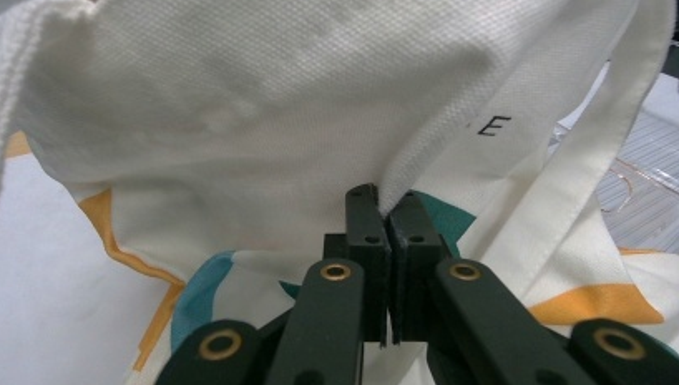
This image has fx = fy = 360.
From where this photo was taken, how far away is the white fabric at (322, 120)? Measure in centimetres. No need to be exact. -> It's about 10 cm away.
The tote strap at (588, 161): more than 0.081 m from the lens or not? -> Yes.
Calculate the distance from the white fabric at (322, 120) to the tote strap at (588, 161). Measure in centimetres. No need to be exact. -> Roughly 14 cm.
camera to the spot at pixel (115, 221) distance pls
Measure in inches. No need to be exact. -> 6 in from the camera.
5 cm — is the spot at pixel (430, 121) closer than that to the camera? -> No.
